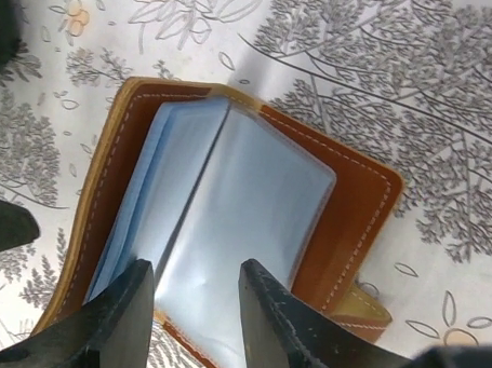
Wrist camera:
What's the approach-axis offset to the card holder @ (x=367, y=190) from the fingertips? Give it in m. about 0.019 meters
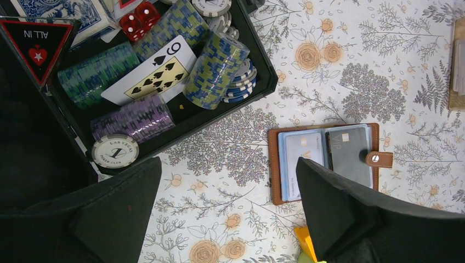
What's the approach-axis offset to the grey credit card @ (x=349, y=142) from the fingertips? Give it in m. about 0.119 meters
